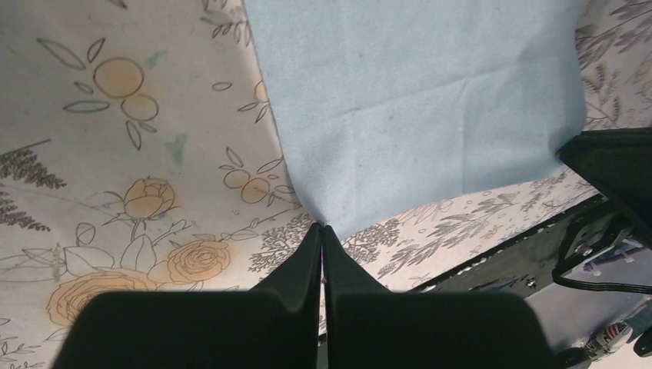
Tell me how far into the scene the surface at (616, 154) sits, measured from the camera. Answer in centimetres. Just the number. 14.1
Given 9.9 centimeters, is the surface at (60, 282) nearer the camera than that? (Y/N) N.
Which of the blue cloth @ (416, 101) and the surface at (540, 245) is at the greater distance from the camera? surface at (540, 245)
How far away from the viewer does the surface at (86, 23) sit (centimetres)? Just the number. 8.4
